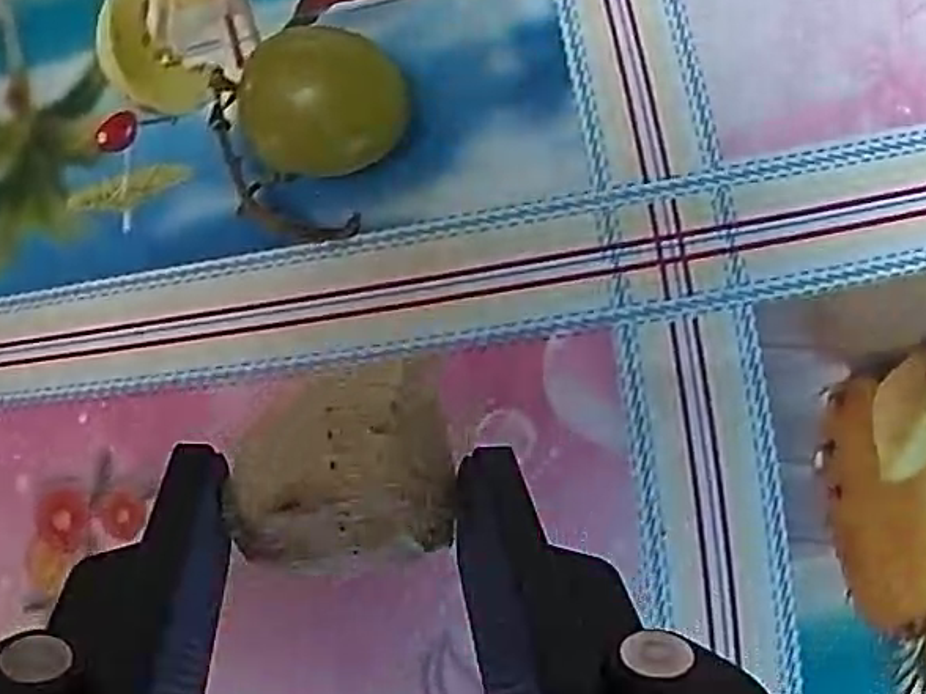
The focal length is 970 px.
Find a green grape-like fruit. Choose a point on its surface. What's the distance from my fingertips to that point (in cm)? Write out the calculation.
Where the fingertips would meet: at (344, 492), depth ≈ 12.9 cm
Green grape-like fruit: at (323, 104), depth ≈ 15.4 cm
Ahead = object depth - fingertip depth = 15.4 - 12.9 = 2.5 cm
Right of the fingertips ≈ -0.3 cm
Down from the fingertips ≈ -5.6 cm
Distance = √(ahead² + right² + down²) = √(2.5² + (-0.3)² + (-5.6)²) = 6.1 cm
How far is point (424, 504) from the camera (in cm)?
11.2
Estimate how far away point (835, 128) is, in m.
0.15
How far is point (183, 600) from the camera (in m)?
0.09
